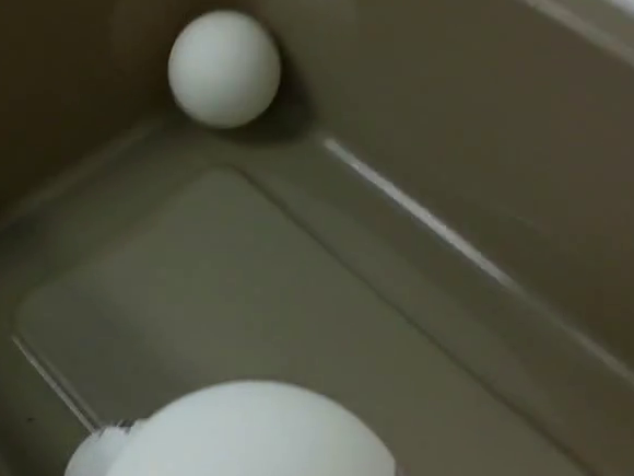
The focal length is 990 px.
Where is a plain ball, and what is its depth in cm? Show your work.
Position in the image: (223, 62)
Opposite edges: (224, 11), (224, 127)
Apparent size = 127 - 11 = 116 px
True size: about 4.2 cm
Depth = focal length * true size / apparent size = 990 * 4.2 / 116 = 35.8 cm
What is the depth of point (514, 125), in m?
0.304
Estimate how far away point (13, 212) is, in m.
0.367
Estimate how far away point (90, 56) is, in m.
0.365
